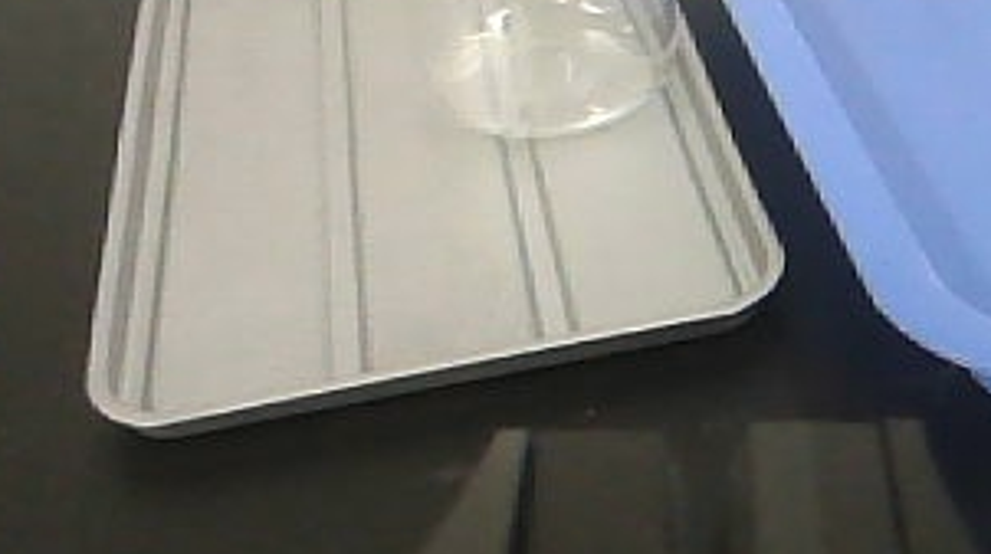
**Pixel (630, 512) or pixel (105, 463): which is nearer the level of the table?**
The one that's lower is pixel (105, 463).

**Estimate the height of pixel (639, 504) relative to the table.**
Pixel (639, 504) is 15.7 cm above the table.

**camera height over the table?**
The lens's height over the table is 23.2 cm.

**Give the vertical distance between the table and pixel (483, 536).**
Measured up from the table, pixel (483, 536) is at 15.8 cm.

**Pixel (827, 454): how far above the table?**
Pixel (827, 454) is 15.7 cm above the table.

